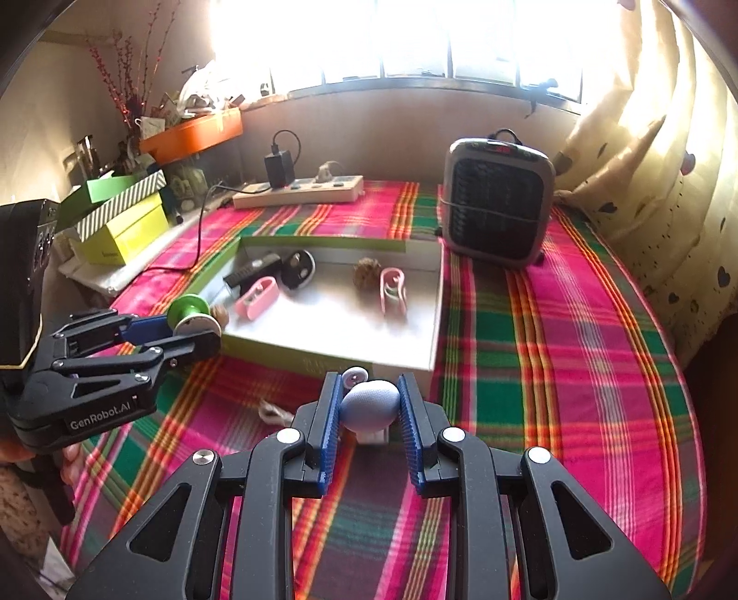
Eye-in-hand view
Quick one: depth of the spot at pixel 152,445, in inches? 6 in.
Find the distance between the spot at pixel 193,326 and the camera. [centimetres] 15 cm.
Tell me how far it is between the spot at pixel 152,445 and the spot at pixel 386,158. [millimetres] 618 mm.
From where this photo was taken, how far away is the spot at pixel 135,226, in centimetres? 41 cm.
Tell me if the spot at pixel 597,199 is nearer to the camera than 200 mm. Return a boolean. False
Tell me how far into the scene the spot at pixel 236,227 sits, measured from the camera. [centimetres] 43 cm.
